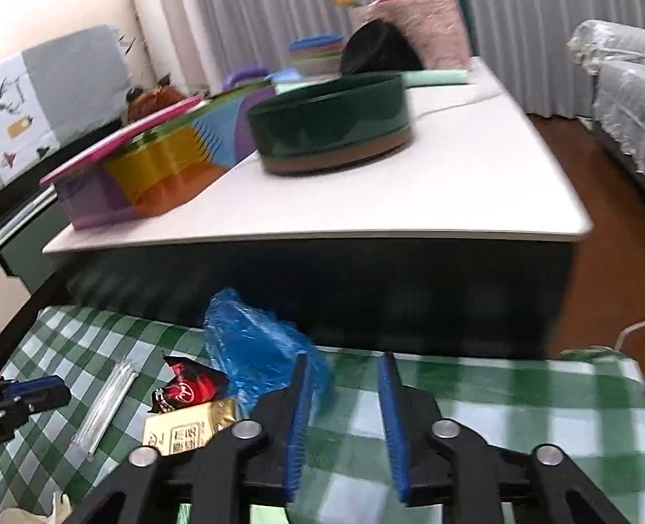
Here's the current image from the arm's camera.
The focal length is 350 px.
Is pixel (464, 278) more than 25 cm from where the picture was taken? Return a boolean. false
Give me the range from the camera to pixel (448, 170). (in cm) 21.4 cm
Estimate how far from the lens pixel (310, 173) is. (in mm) 266 mm
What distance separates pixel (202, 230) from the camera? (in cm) 23.5 cm
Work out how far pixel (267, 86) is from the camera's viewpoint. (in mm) 392 mm
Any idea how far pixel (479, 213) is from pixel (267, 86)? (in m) 0.336 m
